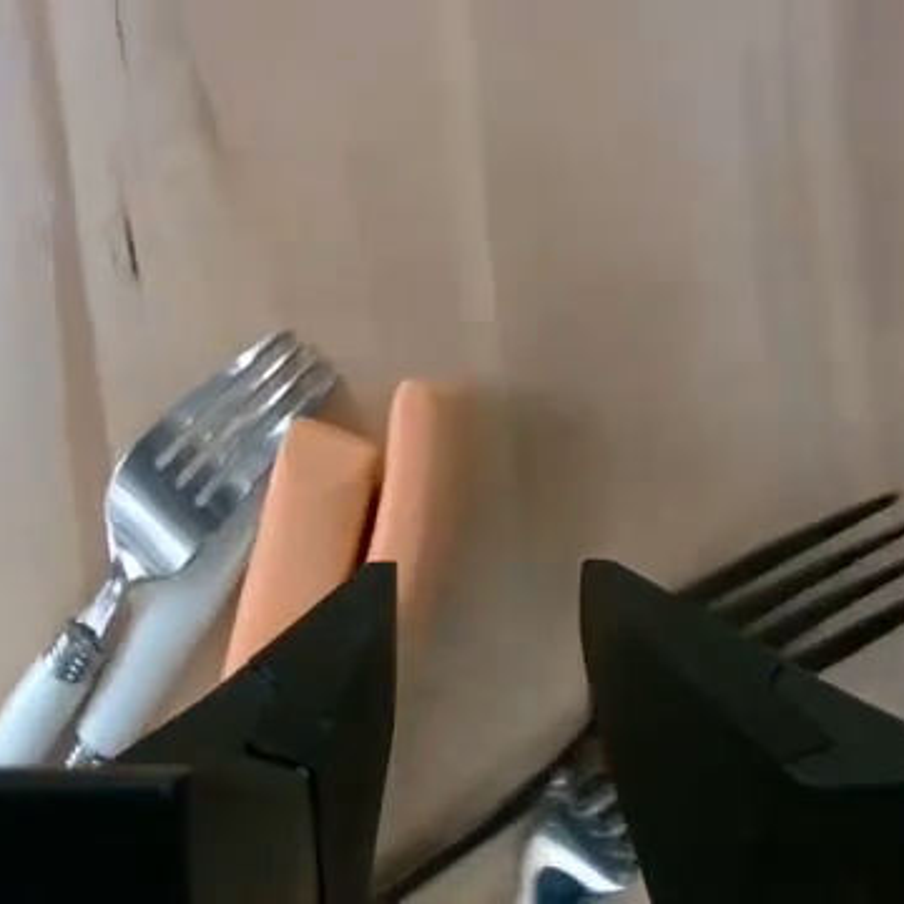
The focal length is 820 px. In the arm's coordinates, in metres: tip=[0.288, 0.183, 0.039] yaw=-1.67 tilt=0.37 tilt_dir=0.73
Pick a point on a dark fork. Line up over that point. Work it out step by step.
Dark fork: pixel (819, 573)
Spot straight below the gripper: (545, 535)
Offset right in the image ≈ 0.048 m
Offset up in the image ≈ -0.005 m
Image right, in the arm's axes = (cos(yaw), sin(yaw)) = (cos(-1.67), sin(-1.67)) = (-0.099, -0.995)
Image up, in the arm's axes = (-sin(yaw), cos(yaw)) = (0.995, -0.099)
Move = offset right × image right + offset up × image up = 0.048 × (-0.099, -0.995) + (-0.005) × (0.995, -0.099) = (-0.010, -0.047) m
New position = tip + move = (0.288, 0.183) + (-0.010, -0.047) = (0.278, 0.136) m
Length of the move = √((-0.010)² + (-0.047)²) = 0.048 m
Lined up before moving (within 0.02 m)? 0.048 ≥ 0.02, so no
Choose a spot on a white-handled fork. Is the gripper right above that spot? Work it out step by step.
White-handled fork: pixel (161, 513)
Spot straight below the gripper: (545, 535)
Offset right in the image ≈ -0.074 m
Offset up in the image ≈ 0.003 m
Image right, in the arm's axes = (cos(yaw), sin(yaw)) = (cos(-1.67), sin(-1.67)) = (-0.099, -0.995)
Image up, in the arm's axes = (-sin(yaw), cos(yaw)) = (0.995, -0.099)
Move = offset right × image right + offset up × image up = -0.074 × (-0.099, -0.995) + 0.003 × (0.995, -0.099) = (0.010, 0.073) m
New position = tip + move = (0.288, 0.183) + (0.010, 0.073) = (0.298, 0.256) m
Length of the move = √(0.010² + 0.073²) = 0.074 m
Lined up (within 0.02 m)? 0.074 ≥ 0.02, so no
